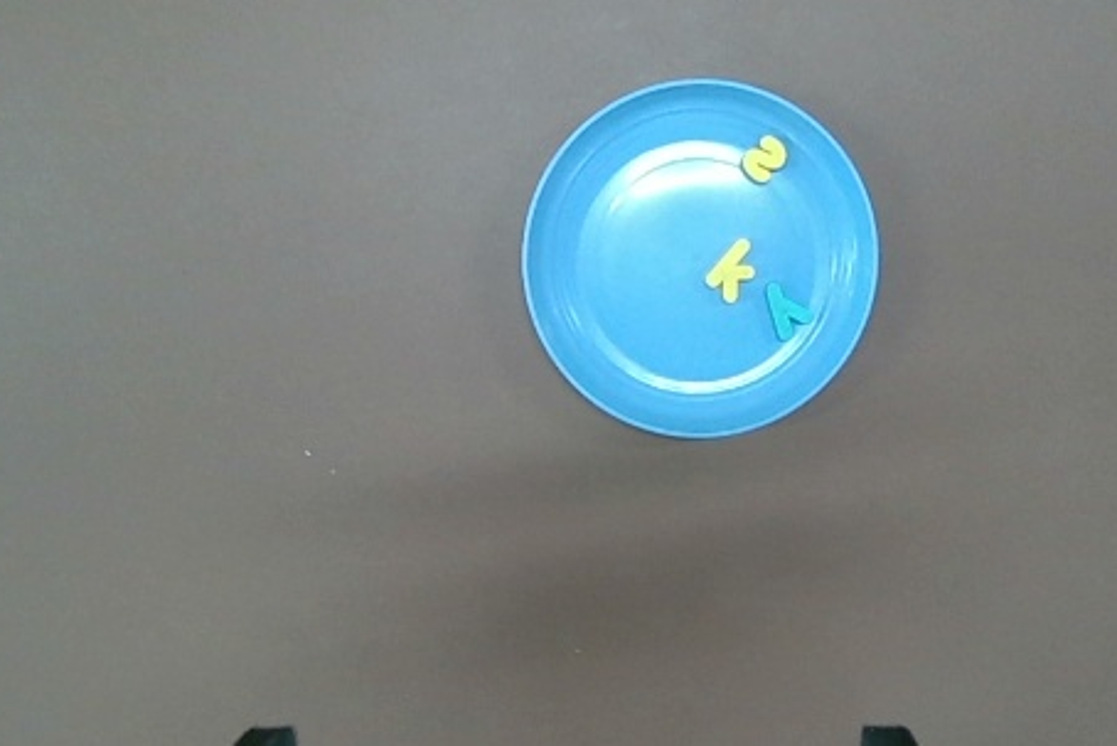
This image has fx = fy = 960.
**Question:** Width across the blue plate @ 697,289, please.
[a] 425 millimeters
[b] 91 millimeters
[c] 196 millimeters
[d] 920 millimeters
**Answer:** c

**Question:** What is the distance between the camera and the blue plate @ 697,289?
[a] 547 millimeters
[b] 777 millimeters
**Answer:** a

